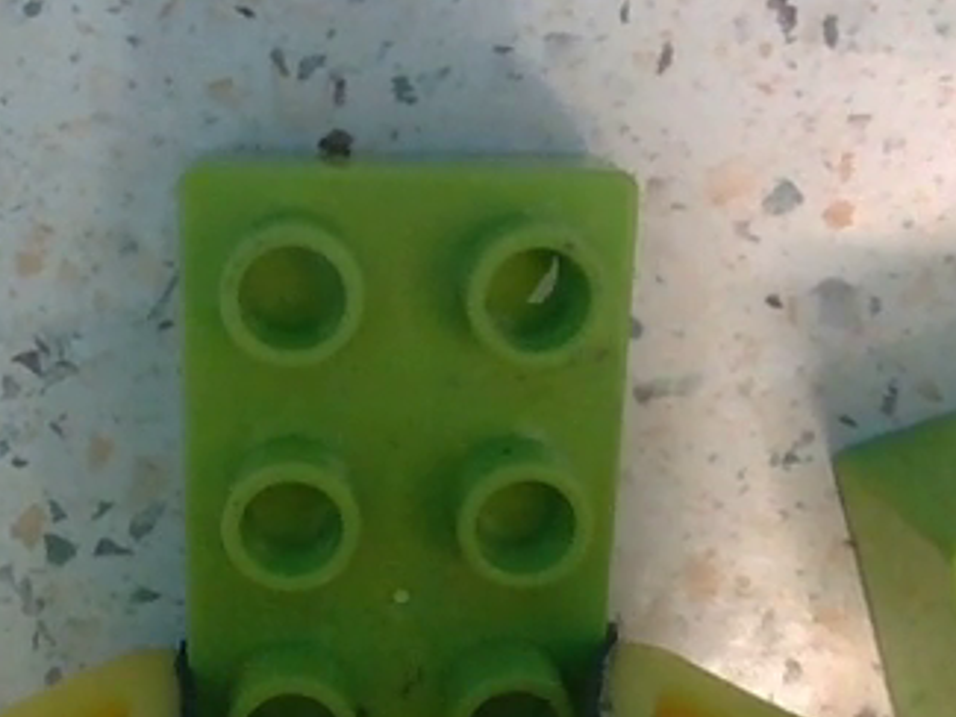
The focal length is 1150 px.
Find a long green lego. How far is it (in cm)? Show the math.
Position in the image: (404, 324)
Edges: (189, 565), (607, 565)
Apparent span = 607 - 189 = 418 px
Actual span ~ 3.0 cm
Distance = focal length * actual span / apparent span = 1150 * 3.0 / 418 = 8.3 cm
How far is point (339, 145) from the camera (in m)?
0.088
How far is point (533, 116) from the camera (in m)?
0.088
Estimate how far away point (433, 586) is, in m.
0.084
